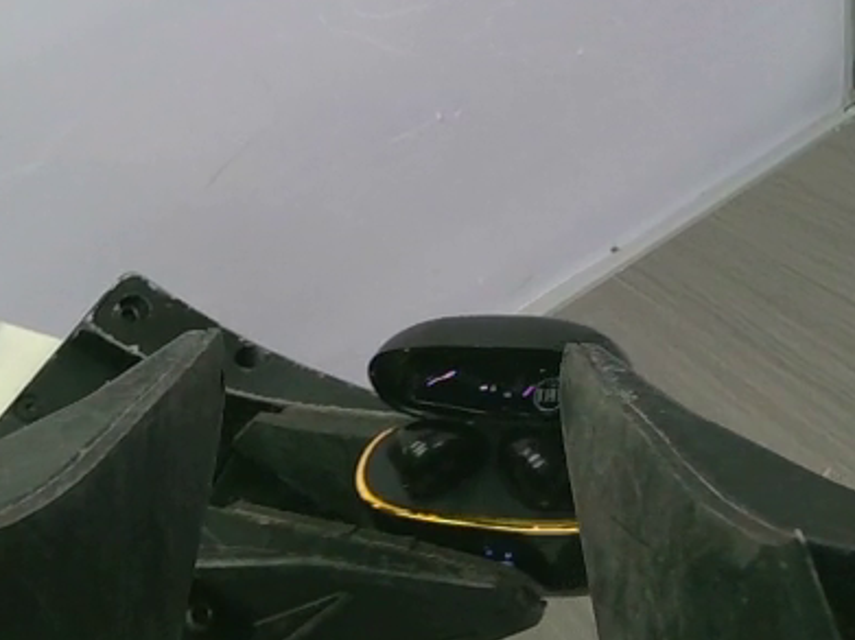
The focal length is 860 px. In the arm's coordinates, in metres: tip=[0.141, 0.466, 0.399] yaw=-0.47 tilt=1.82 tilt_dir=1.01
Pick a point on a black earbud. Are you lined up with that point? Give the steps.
Black earbud: pixel (436, 455)
Spot straight below the gripper: (426, 451)
Offset right in the image ≈ 0.001 m
Offset up in the image ≈ 0.000 m
Image right, in the arm's axes = (cos(yaw), sin(yaw)) = (cos(-0.47), sin(-0.47)) = (0.892, -0.453)
Image up, in the arm's axes = (-sin(yaw), cos(yaw)) = (0.453, 0.892)
Move = offset right × image right + offset up × image up = 0.001 × (0.892, -0.453) + 0.000 × (0.453, 0.892) = (0.001, 0.000) m
Target = tip + move = (0.141, 0.466) + (0.001, 0.000) = (0.142, 0.466) m
Length of the move = √(0.001² + 0.000²) = 0.001 m
Lined up (within 0.02 m)? 0.001 < 0.02, so yes
